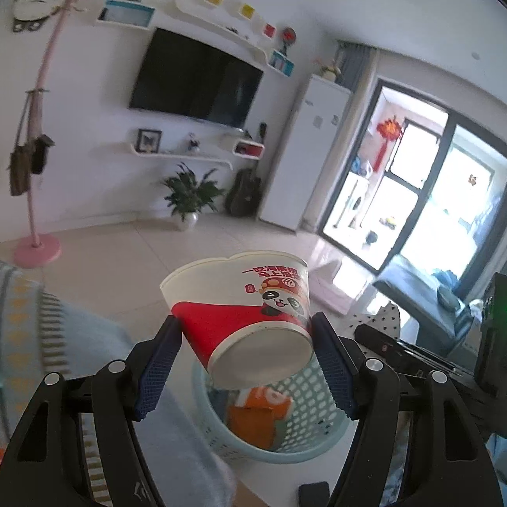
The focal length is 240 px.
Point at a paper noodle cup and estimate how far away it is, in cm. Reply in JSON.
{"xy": [241, 309], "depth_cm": 9.9}
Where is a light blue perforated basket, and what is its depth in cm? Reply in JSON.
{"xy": [317, 425], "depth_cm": 33.4}
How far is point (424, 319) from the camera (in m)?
1.052
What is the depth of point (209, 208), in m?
2.285
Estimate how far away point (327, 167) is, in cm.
240.9
